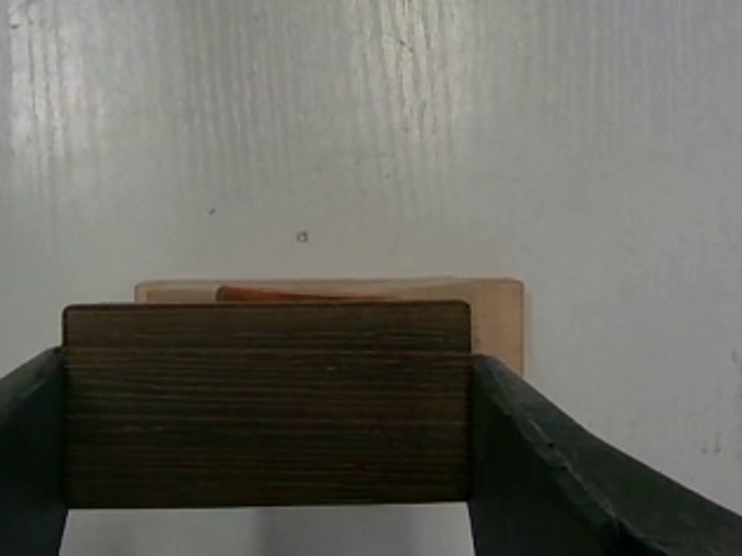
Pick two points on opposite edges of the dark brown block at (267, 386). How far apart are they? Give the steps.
True size ≈ 3.0 cm
Edges: (266, 301), (270, 506)
Size in the image = √((270 − 266)² + (506 − 301)²) = 205 px
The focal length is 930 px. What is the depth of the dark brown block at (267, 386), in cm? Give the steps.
Depth = focal length × true size ÷ size in the image = 930 × 3.0 ÷ 205 = 13.6 cm
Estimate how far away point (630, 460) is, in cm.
9.9
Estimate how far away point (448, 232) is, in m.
0.226
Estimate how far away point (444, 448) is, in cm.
13.5
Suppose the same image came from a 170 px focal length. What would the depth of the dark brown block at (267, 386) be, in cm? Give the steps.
Depth = focal length × true size ÷ size in the image = 170 × 3.0 ÷ 205 = 2.5 cm
